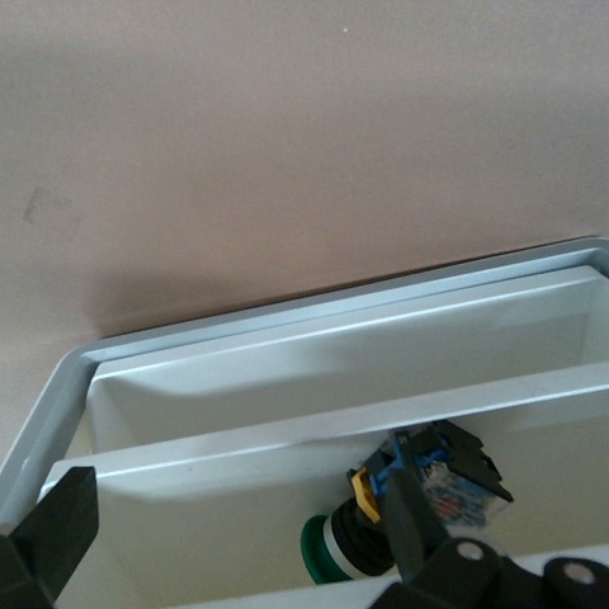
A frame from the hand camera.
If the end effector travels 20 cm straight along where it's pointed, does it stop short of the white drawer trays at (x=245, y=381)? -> nope
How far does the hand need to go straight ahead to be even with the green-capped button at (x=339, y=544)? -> 2.1 cm
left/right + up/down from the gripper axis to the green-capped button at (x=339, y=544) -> right 3.6 cm / down 3.0 cm
